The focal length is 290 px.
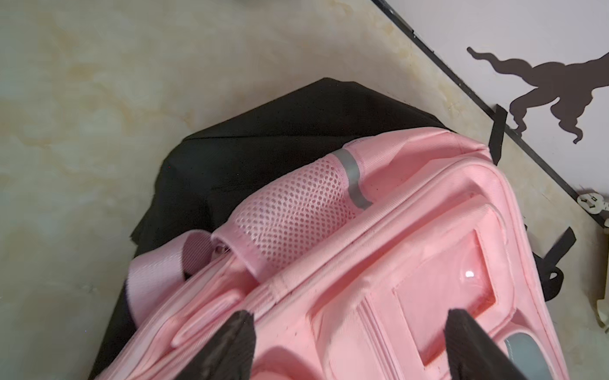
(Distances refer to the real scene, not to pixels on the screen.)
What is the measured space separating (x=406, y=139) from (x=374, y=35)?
208 millimetres

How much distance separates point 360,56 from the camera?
33.7 cm

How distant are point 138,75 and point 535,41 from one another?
0.458 metres

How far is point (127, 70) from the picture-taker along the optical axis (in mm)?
260

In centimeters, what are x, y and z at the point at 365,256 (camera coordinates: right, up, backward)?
(3.7, -3.6, -17.1)

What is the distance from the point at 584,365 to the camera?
1.424 feet

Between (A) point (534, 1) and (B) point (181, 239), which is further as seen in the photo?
(A) point (534, 1)

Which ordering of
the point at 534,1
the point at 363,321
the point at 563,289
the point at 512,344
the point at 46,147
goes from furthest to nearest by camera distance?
1. the point at 563,289
2. the point at 534,1
3. the point at 46,147
4. the point at 512,344
5. the point at 363,321

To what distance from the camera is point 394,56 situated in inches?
13.95

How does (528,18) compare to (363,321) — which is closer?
(363,321)

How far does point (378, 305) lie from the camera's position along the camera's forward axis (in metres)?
0.170

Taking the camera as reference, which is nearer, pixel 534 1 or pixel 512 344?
pixel 512 344

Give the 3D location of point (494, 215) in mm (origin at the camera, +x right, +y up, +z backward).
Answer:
(130, -16, -183)

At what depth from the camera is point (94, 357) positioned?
24.2cm

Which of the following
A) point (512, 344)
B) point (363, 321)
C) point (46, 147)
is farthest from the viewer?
point (46, 147)

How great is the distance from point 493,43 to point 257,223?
407mm

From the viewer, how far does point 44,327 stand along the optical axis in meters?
0.234

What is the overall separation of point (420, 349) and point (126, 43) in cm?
32.0

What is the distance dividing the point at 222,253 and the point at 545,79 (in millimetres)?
475

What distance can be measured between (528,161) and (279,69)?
41.9 centimetres

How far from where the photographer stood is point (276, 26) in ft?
1.002

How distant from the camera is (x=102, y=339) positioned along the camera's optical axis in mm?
244

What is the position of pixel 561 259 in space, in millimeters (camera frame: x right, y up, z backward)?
(427, -110, -436)
